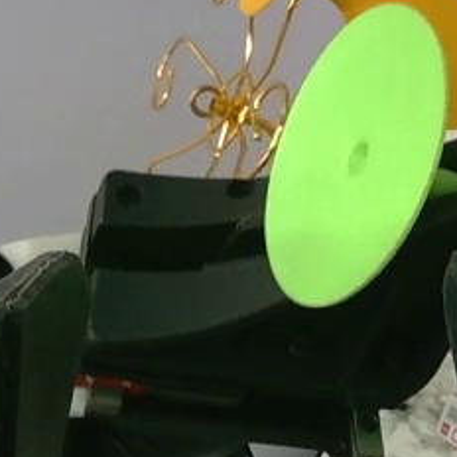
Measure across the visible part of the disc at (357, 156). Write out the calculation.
True size ≈ 7.5 cm
Endpoints: (308, 306), (408, 6)
Apparent size = √((408 - 308)² + (306 - 6)²) = 316 px
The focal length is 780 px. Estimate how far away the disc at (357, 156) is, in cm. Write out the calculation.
Depth = focal length × true size / apparent size = 780 × 7.5 / 316 = 18.5 cm
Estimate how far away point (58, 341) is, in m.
0.130
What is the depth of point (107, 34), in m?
0.783
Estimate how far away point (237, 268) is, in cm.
20.9
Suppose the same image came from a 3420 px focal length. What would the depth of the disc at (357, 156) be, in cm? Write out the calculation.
Depth = focal length × true size / apparent size = 3420 × 7.5 / 316 = 81.2 cm
